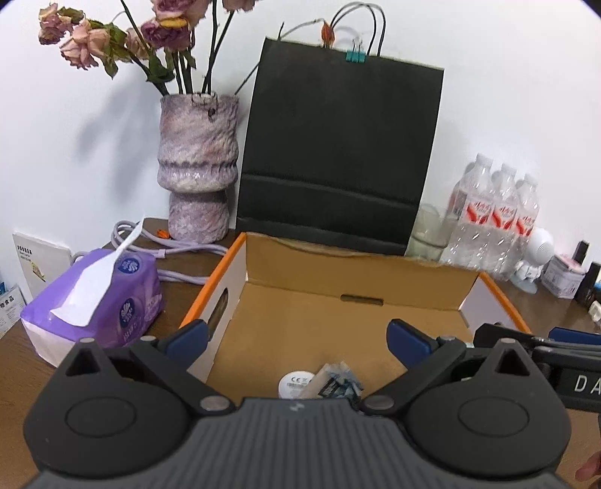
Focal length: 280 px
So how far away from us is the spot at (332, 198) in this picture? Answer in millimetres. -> 385 mm
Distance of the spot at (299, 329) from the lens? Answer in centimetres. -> 30.6 cm
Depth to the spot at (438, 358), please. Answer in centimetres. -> 7.9 cm
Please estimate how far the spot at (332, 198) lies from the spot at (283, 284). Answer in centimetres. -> 13.6 cm
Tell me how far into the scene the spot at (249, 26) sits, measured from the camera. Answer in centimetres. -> 37.2 cm
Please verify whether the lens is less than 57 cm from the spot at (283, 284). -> Yes
